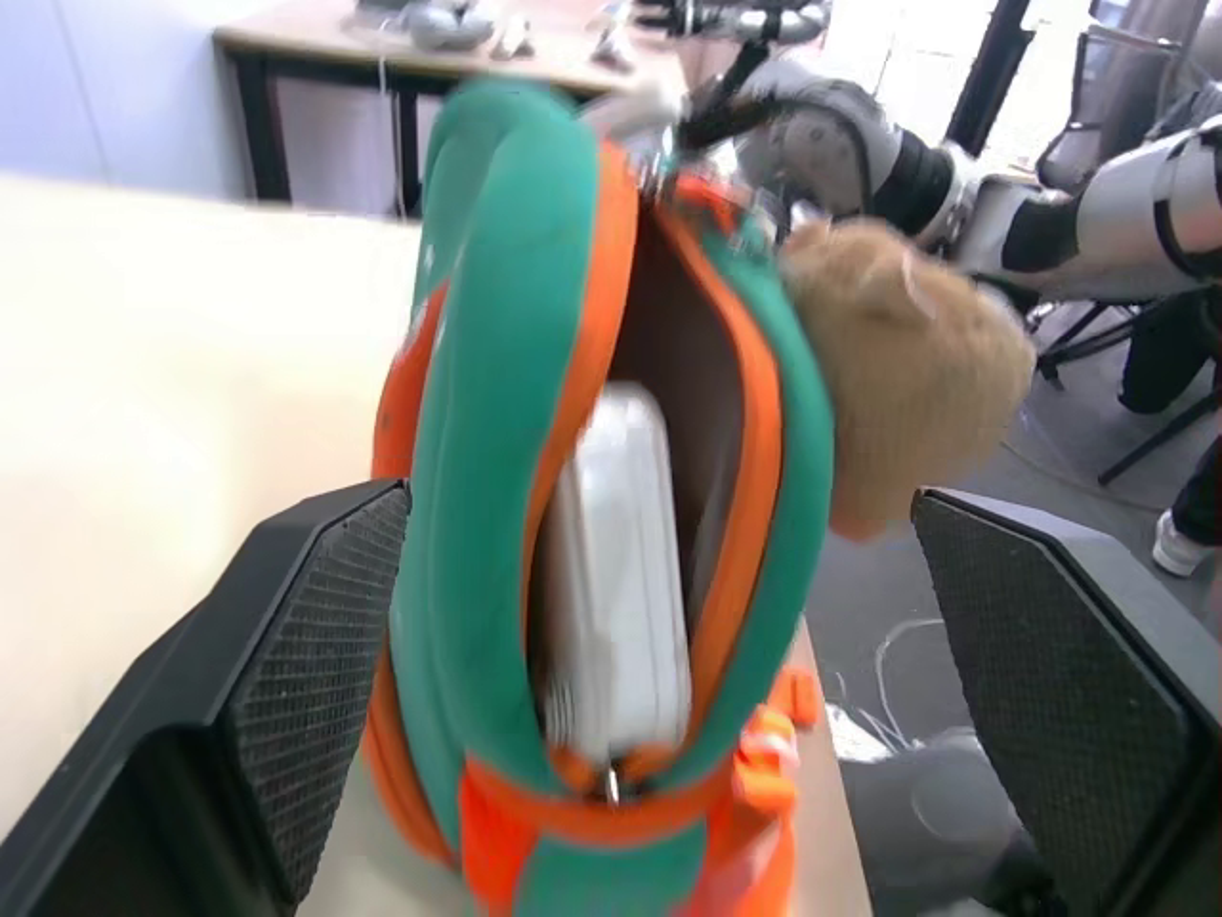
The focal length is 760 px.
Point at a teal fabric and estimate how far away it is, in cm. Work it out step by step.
Position in the image: (569, 879)
Edge pixels: (519, 887), (699, 868)
Size in the image = √((699 - 519)² + (887 - 868)²) = 181 px
Real size ≈ 4.4 cm
Distance from the camera = focal length × real size / size in the image = 760 × 4.4 / 181 = 18.5 cm
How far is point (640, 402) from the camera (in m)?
0.155
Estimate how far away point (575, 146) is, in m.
0.155
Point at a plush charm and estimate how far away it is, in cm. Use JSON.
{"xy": [927, 358], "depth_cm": 17.4}
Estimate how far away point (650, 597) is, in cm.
14.5
